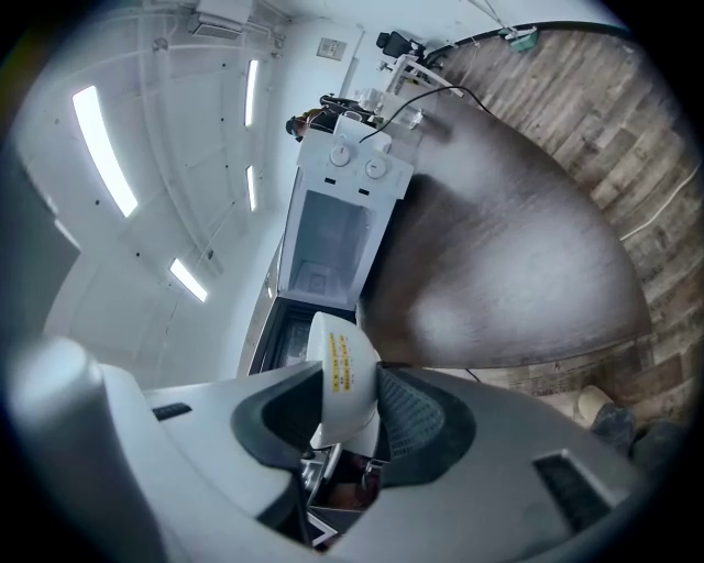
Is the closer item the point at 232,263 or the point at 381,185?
the point at 381,185

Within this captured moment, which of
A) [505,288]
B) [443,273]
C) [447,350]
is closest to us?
[505,288]

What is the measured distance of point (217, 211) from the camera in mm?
2951

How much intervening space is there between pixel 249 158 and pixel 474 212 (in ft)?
16.407

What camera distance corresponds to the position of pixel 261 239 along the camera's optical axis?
172.34 inches

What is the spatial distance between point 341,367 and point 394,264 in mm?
284

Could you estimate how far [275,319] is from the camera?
1.239 feet

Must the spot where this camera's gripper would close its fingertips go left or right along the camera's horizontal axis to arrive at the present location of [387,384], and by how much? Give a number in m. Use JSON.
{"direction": "right", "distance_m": 0.026}

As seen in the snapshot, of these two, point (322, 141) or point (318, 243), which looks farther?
point (318, 243)

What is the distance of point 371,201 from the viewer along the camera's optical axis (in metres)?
0.358

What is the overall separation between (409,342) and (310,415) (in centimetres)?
20.4

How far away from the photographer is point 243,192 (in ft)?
11.921

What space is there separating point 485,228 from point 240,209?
16.644 ft

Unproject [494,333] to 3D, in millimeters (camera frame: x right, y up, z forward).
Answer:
(130, -51, 122)

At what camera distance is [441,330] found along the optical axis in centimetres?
18.8

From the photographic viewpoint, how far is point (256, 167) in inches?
141.23

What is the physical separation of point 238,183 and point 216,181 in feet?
2.550

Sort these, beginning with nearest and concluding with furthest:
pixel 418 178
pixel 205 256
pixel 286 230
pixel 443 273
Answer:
pixel 443 273
pixel 418 178
pixel 286 230
pixel 205 256

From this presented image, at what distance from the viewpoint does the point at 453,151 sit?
21.0cm

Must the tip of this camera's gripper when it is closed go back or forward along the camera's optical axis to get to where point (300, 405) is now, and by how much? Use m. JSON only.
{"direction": "back", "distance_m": 0.041}

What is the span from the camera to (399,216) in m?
0.367

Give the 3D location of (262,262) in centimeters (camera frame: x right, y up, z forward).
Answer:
(-245.7, 44.5, 414.6)

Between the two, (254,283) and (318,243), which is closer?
(318,243)

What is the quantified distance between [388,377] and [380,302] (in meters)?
0.297

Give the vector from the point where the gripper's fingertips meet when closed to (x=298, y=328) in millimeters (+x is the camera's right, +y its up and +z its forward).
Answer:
(-130, -71, 290)

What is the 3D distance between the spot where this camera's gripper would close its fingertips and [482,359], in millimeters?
134

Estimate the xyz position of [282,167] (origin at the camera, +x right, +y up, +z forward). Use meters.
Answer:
(-1.896, 2.959, 3.743)
